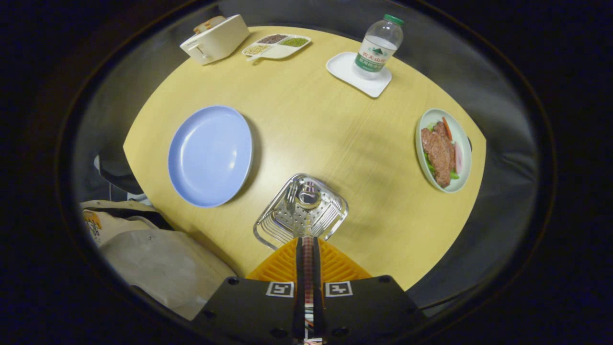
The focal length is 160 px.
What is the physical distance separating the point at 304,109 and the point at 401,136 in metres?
0.201

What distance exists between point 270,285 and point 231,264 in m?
0.308

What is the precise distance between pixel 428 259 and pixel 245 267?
0.453 m

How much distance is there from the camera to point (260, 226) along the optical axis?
10.64 inches

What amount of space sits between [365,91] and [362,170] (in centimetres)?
18.7

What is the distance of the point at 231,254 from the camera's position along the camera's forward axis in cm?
27.5

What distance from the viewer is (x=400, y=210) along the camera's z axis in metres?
0.266

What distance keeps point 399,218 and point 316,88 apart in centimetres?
34.2

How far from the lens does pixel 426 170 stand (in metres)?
0.234

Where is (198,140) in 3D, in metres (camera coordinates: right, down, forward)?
(-0.233, -0.092, 0.260)

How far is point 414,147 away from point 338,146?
163 millimetres

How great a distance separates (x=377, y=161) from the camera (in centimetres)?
26.8

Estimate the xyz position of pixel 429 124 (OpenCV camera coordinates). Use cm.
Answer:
(26.6, -13.7, 25.2)

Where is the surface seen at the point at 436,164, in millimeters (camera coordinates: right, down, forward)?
(250, -33, 234)

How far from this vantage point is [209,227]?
10.85 inches

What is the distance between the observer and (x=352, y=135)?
0.269m

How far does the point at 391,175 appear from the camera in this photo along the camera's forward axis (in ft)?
0.873

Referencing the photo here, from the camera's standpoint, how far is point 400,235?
0.877ft
